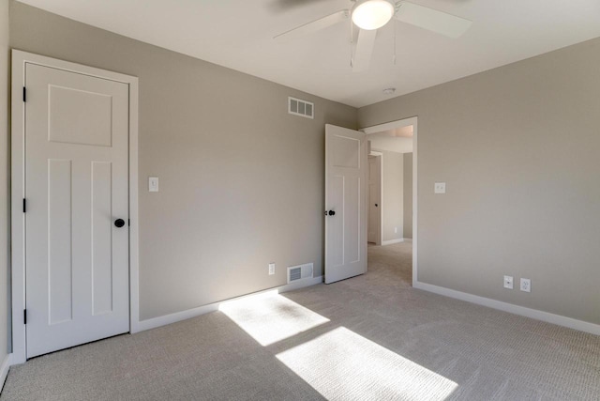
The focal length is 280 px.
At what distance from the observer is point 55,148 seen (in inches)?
83.0

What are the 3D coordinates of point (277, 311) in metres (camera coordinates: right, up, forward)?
(-0.22, -1.12, 2.87)

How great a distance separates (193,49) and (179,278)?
2127 mm

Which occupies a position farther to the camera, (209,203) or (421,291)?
(421,291)

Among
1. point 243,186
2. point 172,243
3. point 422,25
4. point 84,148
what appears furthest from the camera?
point 243,186

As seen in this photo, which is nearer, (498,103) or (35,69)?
(35,69)

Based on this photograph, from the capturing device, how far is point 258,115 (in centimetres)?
320

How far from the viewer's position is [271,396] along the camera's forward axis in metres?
1.66

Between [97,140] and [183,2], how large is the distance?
4.09ft

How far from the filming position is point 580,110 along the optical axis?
248 cm

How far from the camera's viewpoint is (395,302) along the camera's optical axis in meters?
3.10

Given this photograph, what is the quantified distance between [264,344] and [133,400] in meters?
0.91

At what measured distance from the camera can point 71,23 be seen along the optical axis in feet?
7.12

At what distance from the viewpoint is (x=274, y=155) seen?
3.36 metres

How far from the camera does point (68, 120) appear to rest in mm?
2152

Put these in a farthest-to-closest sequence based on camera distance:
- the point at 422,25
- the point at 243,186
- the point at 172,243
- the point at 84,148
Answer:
the point at 243,186 > the point at 172,243 > the point at 84,148 > the point at 422,25

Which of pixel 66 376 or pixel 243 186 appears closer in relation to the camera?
pixel 66 376

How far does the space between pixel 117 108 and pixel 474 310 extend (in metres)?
3.86

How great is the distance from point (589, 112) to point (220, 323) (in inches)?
147

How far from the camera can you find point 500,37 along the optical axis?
2.37 meters

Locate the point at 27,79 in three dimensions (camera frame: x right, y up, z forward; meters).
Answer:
(-1.94, 0.86, 2.02)

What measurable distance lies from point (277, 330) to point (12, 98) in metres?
2.62

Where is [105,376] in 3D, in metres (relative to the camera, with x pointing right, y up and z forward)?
(-1.27, -1.14, 1.85)
